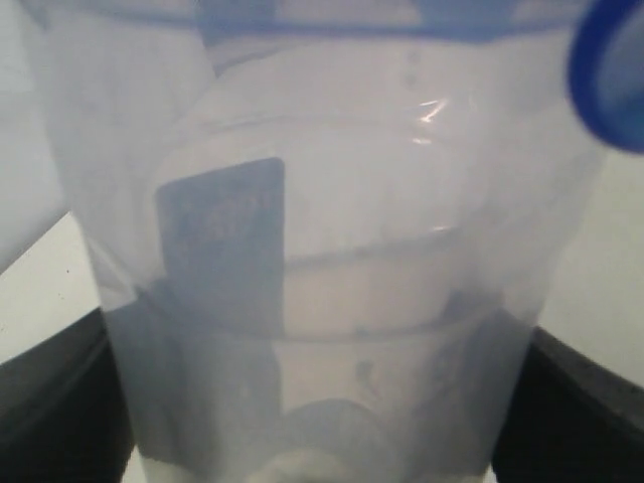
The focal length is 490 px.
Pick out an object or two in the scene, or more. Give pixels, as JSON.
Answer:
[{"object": "clear container", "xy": [322, 252]}]

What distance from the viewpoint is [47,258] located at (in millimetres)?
439

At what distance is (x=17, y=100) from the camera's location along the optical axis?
0.52 meters

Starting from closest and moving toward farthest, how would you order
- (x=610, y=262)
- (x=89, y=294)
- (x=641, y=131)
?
1. (x=610, y=262)
2. (x=641, y=131)
3. (x=89, y=294)

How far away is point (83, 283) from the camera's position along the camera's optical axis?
37.2 cm

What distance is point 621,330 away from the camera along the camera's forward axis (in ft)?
0.61

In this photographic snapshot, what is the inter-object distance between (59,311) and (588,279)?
32.6cm

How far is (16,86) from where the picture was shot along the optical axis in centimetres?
52.5

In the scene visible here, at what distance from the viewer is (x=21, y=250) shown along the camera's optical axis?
0.49 meters

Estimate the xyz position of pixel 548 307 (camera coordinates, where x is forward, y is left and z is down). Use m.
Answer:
(0.206, -0.094, 0.036)

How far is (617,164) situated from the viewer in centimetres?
27.1

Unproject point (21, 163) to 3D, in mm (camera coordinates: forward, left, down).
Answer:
(511, 305, -57)

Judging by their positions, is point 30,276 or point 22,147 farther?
point 22,147

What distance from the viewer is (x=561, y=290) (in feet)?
0.69

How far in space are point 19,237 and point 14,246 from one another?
0.01 meters

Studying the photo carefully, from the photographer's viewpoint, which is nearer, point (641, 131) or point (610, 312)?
point (610, 312)

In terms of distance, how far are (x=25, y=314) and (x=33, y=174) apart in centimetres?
21.5

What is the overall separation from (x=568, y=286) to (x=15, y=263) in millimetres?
451
